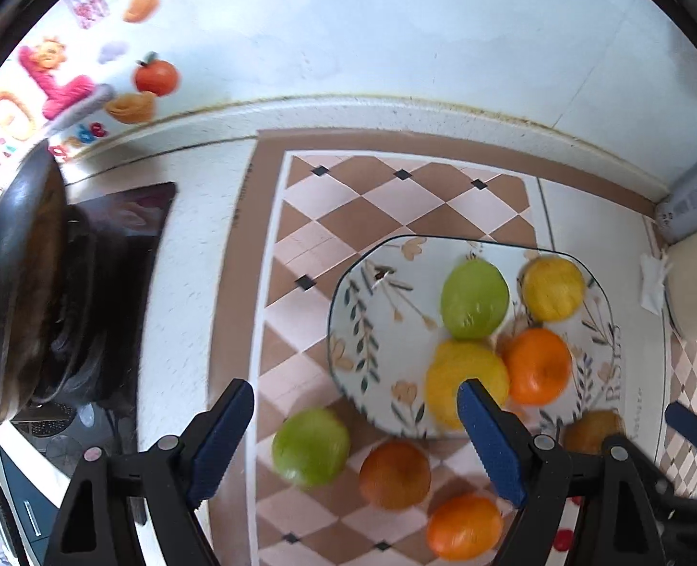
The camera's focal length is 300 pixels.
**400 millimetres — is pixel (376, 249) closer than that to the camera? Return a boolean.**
True

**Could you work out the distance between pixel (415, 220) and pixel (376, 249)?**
6.4 centimetres.

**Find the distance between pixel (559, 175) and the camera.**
28.4 centimetres.

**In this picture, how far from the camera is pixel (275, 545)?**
18.6 centimetres.

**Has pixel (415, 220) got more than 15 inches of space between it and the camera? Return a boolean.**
False

